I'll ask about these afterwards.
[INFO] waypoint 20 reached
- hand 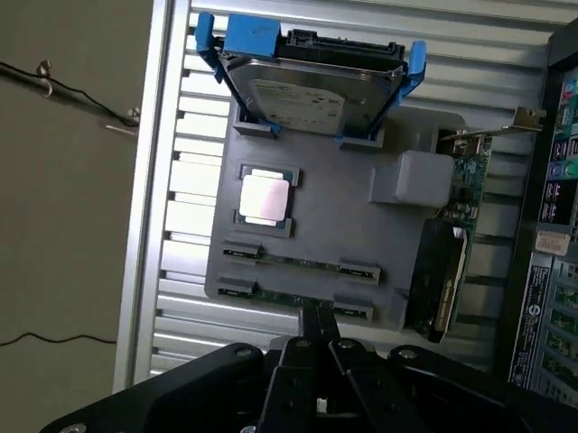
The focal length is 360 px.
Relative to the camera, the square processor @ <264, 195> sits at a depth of 0.324 m.
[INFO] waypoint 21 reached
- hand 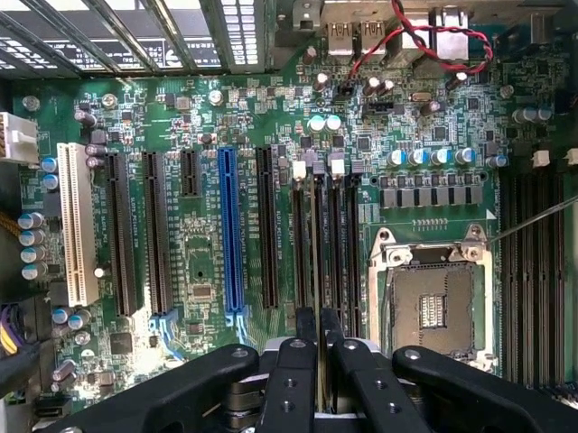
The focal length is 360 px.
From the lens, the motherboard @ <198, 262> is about 0.205 m away.
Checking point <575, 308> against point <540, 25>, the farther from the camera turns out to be point <575, 308>.
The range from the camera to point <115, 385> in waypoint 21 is 0.204 m.
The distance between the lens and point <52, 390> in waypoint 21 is 0.201 m.
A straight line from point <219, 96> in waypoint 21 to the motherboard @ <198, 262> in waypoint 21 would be 0.095 m long.
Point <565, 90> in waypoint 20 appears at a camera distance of 0.301 m.
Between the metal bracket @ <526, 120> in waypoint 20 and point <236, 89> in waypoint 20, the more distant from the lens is point <236, 89> in waypoint 20.
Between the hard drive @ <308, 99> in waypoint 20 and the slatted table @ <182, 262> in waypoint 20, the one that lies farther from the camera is the slatted table.
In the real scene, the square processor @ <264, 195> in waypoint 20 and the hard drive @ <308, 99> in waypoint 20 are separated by 0.114 m, point to point.
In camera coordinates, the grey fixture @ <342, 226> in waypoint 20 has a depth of 0.335 m.
